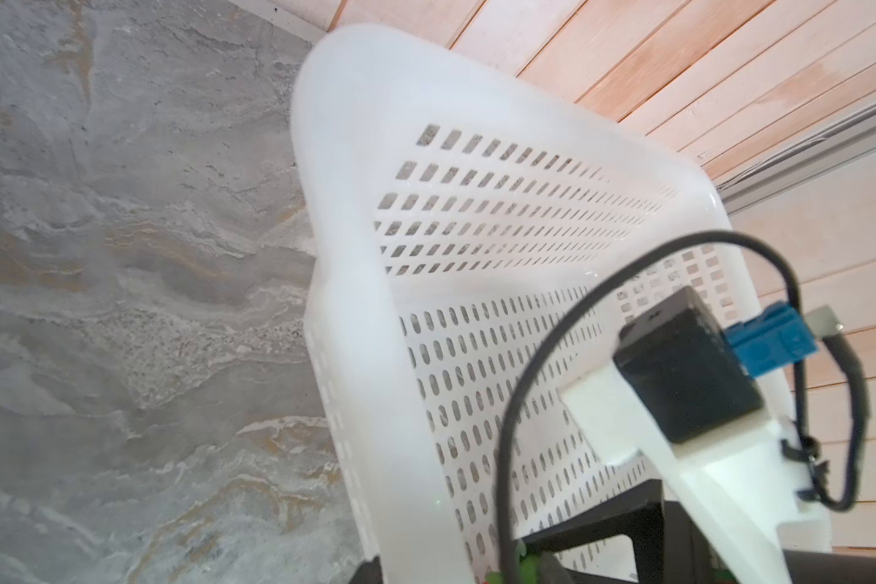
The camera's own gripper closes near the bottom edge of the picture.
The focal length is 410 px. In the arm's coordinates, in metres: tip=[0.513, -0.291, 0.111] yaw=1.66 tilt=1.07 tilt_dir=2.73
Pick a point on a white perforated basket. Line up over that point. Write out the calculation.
White perforated basket: at (483, 198)
Spot straight below the gripper: (456, 573)
Gap right in the picture ≈ 0.039 m
Gap up in the picture ≈ 0.142 m
Picture right, in the arm's axes = (cos(yaw), sin(yaw)) = (cos(1.66), sin(1.66)) = (-0.089, 0.996)
Picture up, in the arm's axes = (-sin(yaw), cos(yaw)) = (-0.996, -0.089)
Move = gap right · picture right + gap up · picture up = 0.039 · (-0.089, 0.996) + 0.142 · (-0.996, -0.089) = (-0.145, 0.026) m
Goal = tip + move = (0.513, -0.291) + (-0.145, 0.026) = (0.368, -0.265) m
Distance to move = √((-0.145)² + 0.026²) = 0.147 m
Lined up to begin with (within 0.02 m)? 0.147 ≥ 0.02, so no
